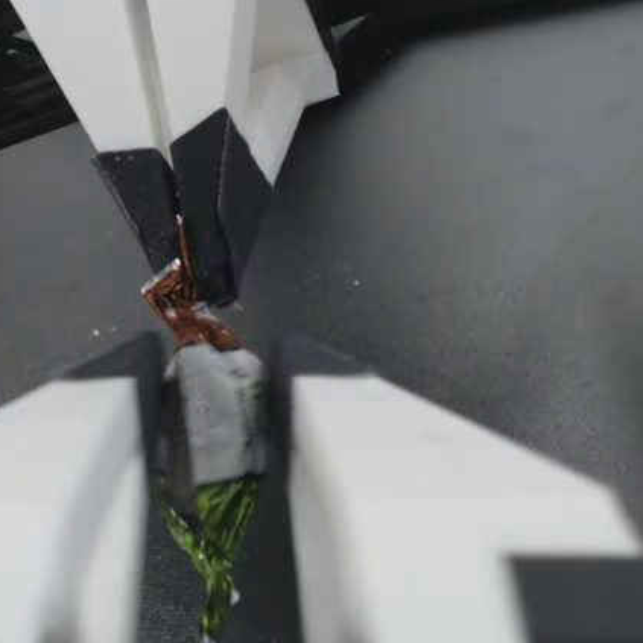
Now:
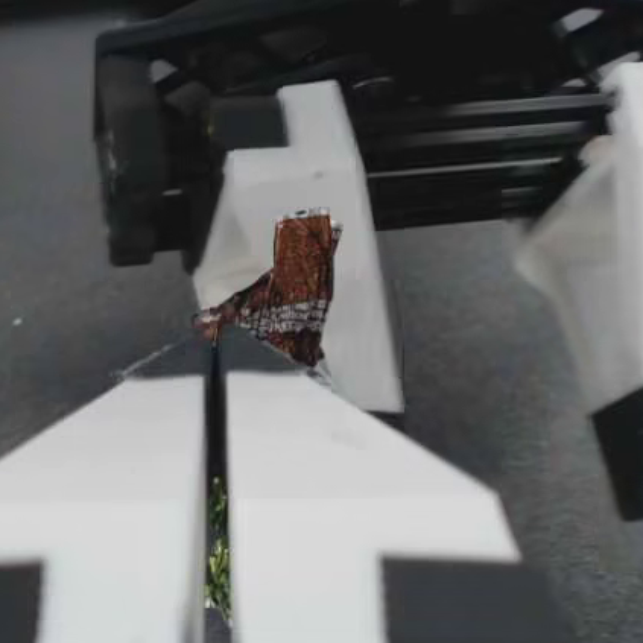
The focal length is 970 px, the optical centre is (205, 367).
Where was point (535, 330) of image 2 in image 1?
[495, 382]
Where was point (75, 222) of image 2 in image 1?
[48, 308]
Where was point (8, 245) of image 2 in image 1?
out of view
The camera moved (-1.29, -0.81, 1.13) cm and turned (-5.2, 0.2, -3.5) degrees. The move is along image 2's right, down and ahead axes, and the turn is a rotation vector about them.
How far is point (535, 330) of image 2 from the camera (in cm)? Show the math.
Match in image 1: (495, 382)
Lens distortion: small
Without the rotation = (495, 382) rotated by (5.2, -0.2, 3.5) degrees = (493, 312)
Shift in x = 493 − 535 = -42 px
Pixels from centre = 493 − 205 = 288 px
Depth = (focal length × move right − pixels from centre × move ahead) / shift = (970 × (-1.29) − 288 × 1.13) / (-42) = (-1251.3 − 325.44) / (-42) = -1576.74 / (-42) = 37.5 cm
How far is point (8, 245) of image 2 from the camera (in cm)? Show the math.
Match in image 1: out of view, so can't triangulate
Depth by eye ≈ 44.4 cm
